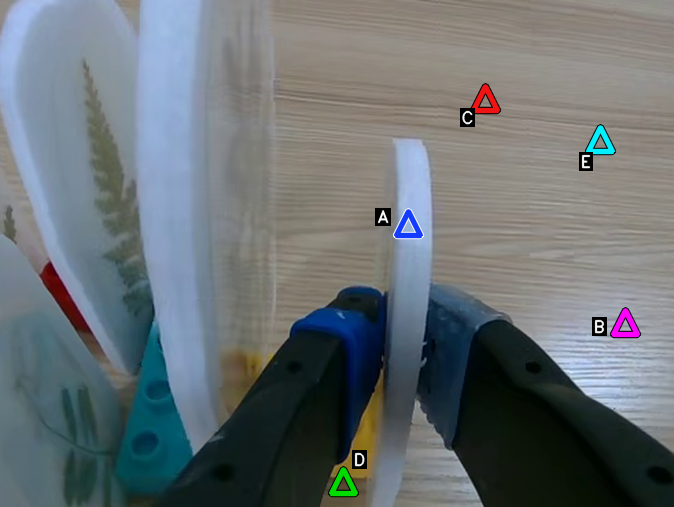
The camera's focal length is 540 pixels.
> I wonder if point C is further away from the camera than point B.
yes
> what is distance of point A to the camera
9.5 cm
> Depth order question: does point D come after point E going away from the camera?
no
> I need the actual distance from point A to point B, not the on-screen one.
16.1 cm
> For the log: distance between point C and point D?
22.4 cm
